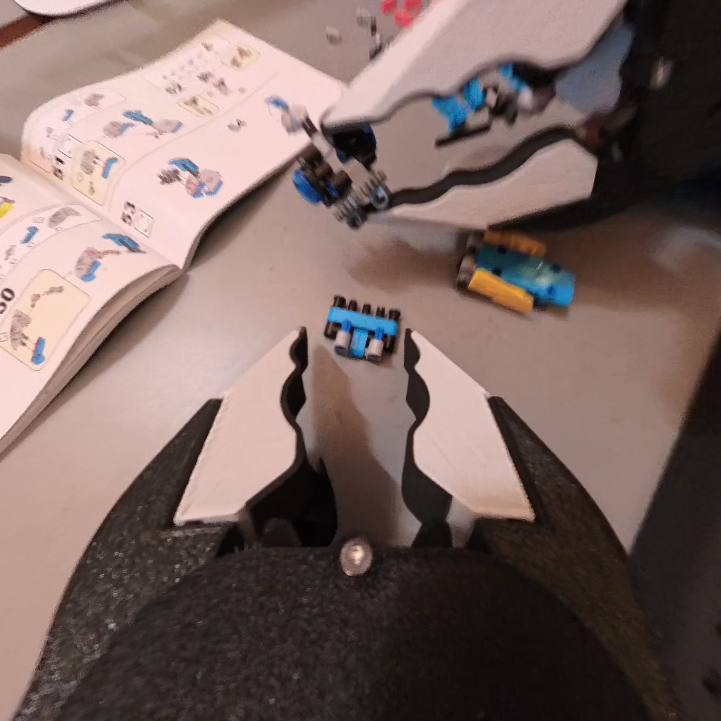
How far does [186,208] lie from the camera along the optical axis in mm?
170

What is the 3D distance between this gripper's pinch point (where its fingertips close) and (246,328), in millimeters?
64

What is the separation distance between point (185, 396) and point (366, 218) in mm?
126

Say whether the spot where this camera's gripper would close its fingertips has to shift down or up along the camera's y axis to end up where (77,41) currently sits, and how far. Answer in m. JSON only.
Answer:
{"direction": "up", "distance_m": 0.217}

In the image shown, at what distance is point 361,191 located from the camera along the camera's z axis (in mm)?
127

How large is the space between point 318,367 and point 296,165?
0.462 ft

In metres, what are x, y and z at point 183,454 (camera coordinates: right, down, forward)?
(-0.043, 0.023, 0.073)

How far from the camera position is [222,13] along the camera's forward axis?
0.239 metres

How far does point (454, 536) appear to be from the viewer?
0.215 ft

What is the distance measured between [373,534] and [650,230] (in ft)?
0.873

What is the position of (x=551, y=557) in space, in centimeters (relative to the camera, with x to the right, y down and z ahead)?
(3.5, 3.6, 5.5)

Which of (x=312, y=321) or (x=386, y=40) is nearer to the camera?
(x=312, y=321)

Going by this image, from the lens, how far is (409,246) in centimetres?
19.0

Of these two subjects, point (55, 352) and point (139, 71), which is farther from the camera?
point (139, 71)

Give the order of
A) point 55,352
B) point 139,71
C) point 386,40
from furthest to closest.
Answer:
1. point 386,40
2. point 139,71
3. point 55,352

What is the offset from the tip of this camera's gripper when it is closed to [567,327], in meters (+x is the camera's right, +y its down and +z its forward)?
(0.124, -0.005, 0.029)

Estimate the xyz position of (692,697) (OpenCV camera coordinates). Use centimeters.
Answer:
(12.8, 12.9, 11.6)

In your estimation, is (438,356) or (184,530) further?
(438,356)

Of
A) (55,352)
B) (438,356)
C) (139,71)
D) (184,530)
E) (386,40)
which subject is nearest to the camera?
(184,530)

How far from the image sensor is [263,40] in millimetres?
233

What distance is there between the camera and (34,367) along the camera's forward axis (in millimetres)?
141

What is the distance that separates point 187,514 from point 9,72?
13.32 inches

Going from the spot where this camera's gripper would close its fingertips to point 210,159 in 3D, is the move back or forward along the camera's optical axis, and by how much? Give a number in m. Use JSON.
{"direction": "forward", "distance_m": 0.033}

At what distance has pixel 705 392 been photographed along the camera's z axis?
17.1 centimetres

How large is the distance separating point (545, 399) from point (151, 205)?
245mm

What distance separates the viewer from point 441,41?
0.320 feet

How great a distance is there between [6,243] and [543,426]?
288 mm
